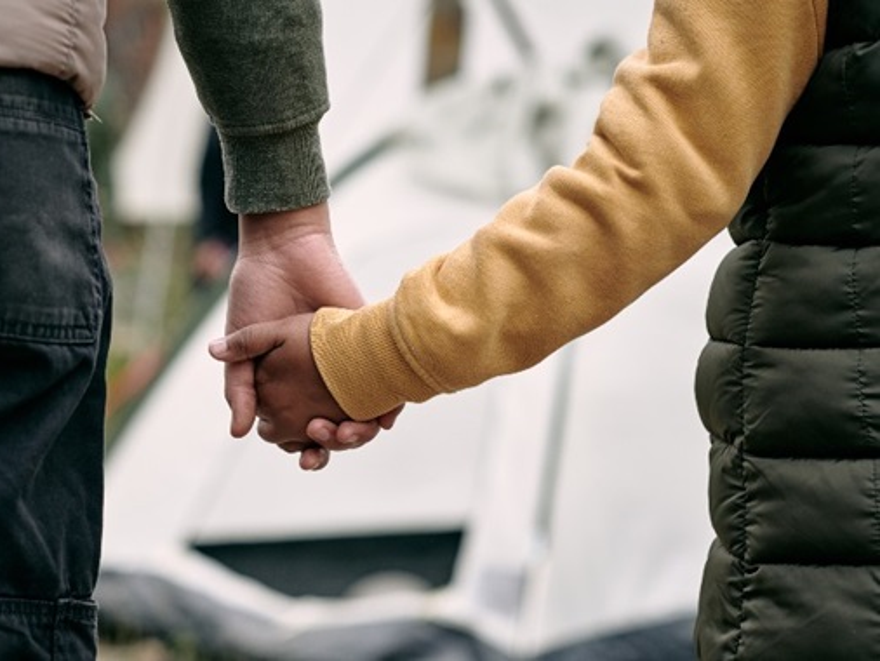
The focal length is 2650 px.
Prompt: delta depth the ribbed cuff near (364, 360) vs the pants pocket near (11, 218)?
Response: around 0.29 m

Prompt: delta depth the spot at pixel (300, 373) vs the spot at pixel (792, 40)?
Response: around 0.26 m

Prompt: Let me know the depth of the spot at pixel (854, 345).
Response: around 1.72 m

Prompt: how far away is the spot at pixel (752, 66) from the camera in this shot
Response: around 1.71 m

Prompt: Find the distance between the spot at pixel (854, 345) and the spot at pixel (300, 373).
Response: around 0.44 m

